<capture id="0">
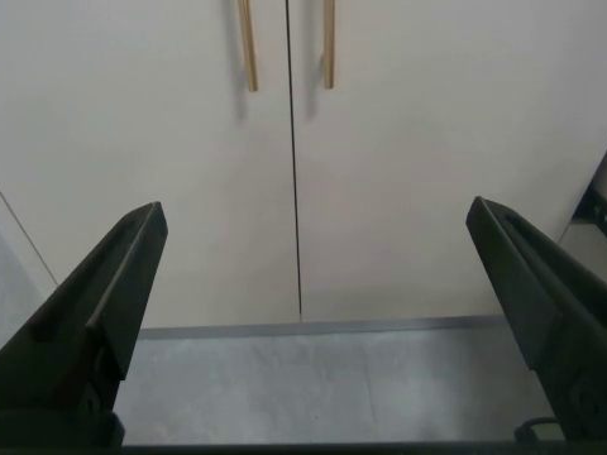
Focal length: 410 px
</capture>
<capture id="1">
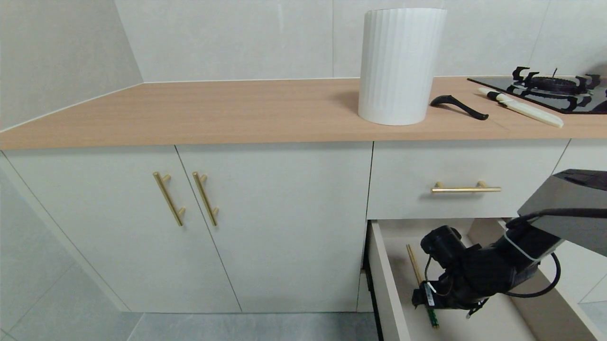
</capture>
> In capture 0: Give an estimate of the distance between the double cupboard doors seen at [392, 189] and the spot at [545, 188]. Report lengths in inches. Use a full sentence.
The estimated distance from the spot at [545, 188] to the double cupboard doors seen at [392, 189] is 8.2 inches.
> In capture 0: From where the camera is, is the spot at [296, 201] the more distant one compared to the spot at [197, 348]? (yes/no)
No.
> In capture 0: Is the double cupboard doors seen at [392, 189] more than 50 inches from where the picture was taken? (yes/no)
No.
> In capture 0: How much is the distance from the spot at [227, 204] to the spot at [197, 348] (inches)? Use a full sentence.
Taking depth into account, the spot at [227, 204] and the spot at [197, 348] are 15.4 inches apart.
